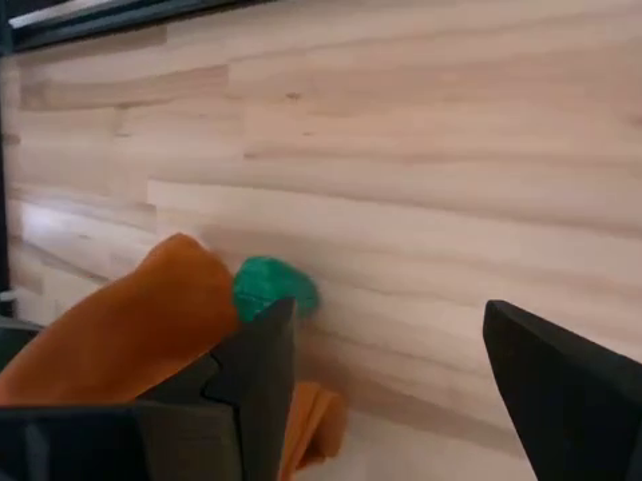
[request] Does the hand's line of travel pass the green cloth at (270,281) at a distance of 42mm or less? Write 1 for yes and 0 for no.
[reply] 0
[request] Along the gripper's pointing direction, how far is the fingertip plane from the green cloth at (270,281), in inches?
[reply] The axial distance from the jaws to the green cloth at (270,281) is 5.9in.
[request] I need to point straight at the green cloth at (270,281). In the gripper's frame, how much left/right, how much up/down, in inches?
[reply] The sideways and vertical offset from the gripper's axis to the green cloth at (270,281) is 2.4in left and 2.4in down.
